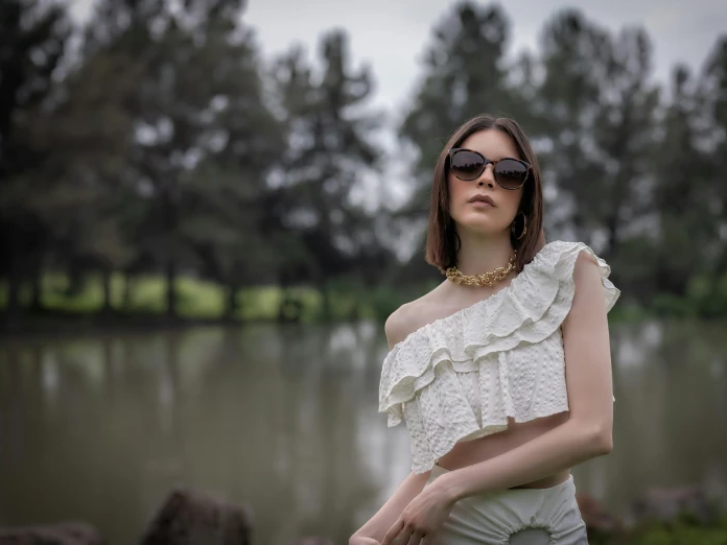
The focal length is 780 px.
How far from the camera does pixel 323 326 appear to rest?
76.9 ft

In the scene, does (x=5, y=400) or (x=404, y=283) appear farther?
(x=404, y=283)

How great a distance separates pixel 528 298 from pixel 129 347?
56.8 ft

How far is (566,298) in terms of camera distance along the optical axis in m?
1.26

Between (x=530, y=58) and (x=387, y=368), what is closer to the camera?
(x=387, y=368)

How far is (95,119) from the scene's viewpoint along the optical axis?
60.1ft

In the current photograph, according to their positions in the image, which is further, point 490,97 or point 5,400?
point 490,97

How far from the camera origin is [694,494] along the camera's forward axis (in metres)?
5.62

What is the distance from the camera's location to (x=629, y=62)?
20.4 meters

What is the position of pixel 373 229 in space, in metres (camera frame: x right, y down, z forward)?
(0.31, -1.37, 24.50)

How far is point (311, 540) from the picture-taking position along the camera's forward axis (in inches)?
182

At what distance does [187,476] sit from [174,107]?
17.1 m

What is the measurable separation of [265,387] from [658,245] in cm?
964

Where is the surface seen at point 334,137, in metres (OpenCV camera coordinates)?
(-0.92, -4.34, 24.94)

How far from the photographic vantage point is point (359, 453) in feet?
27.7

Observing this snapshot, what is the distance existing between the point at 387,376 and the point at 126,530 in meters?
5.49

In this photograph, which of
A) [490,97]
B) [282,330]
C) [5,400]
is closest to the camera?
[5,400]

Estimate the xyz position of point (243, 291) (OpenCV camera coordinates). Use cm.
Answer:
(-394, 64, 2569)

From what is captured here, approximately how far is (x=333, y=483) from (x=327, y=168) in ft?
60.5

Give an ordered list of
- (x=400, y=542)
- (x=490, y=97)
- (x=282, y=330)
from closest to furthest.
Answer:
(x=400, y=542), (x=490, y=97), (x=282, y=330)

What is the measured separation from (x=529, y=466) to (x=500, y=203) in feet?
1.47

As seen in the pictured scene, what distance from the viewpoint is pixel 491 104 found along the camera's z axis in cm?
1773

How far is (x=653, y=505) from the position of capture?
560cm
